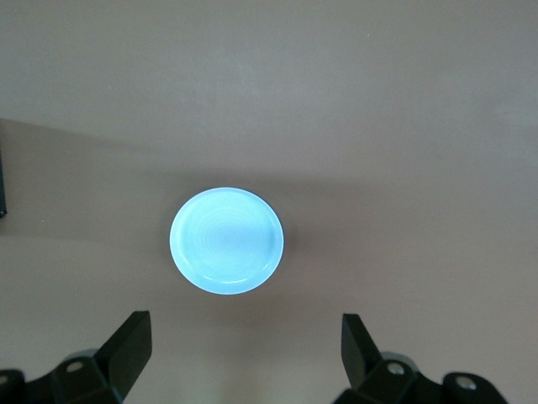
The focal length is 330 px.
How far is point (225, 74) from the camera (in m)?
0.490
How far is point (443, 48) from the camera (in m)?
0.493
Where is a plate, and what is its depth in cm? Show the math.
Location: (228, 239)
Edges: (169, 241), (283, 241)
Size in pixels = 283 - 169 = 114 px
Real size ~ 18.9 cm
Depth = focal length * real size / size in pixels = 330 * 18.9 / 114 = 54.7 cm
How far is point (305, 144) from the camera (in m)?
0.519
